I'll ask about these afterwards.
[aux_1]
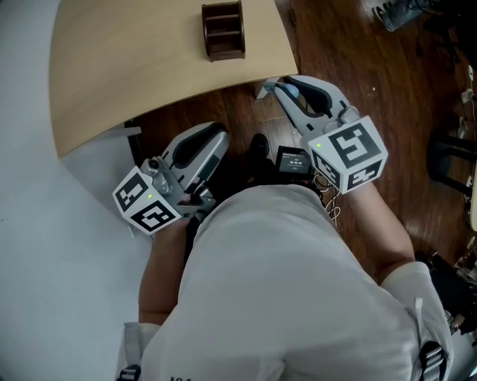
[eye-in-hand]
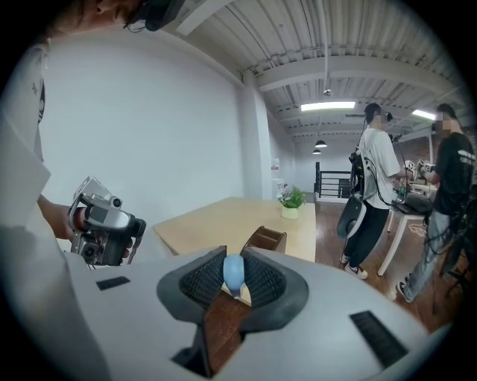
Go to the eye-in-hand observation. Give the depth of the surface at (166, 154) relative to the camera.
around 0.801 meters

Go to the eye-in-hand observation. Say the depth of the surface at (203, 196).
around 1.145 meters

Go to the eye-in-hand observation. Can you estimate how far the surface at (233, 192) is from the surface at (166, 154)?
around 0.995 meters

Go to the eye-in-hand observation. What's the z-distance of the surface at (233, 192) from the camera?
around 1.590 meters

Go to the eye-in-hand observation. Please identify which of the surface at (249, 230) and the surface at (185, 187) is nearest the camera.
the surface at (249, 230)

